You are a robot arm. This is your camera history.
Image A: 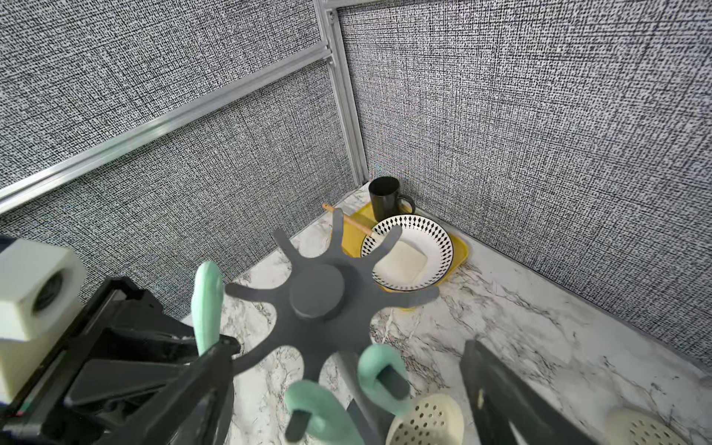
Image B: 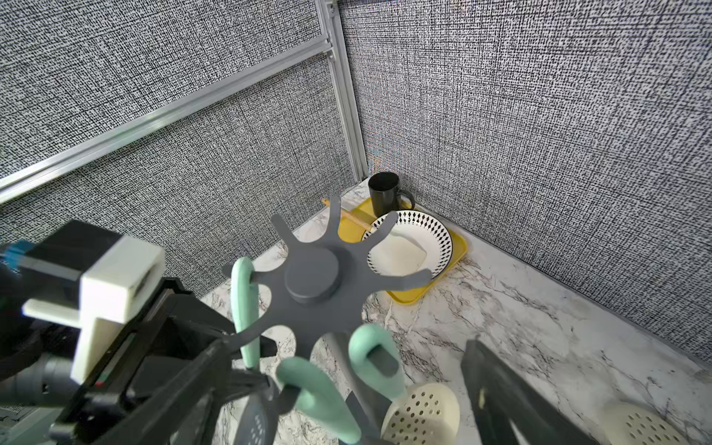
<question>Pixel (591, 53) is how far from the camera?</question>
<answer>around 316 mm</answer>
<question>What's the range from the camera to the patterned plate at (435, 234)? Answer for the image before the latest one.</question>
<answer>around 606 mm</answer>
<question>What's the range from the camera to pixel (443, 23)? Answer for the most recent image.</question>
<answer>around 440 mm</answer>
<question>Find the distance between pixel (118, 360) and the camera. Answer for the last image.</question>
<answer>around 159 mm</answer>
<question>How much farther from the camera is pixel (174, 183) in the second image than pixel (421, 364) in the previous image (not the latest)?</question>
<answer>123 mm</answer>
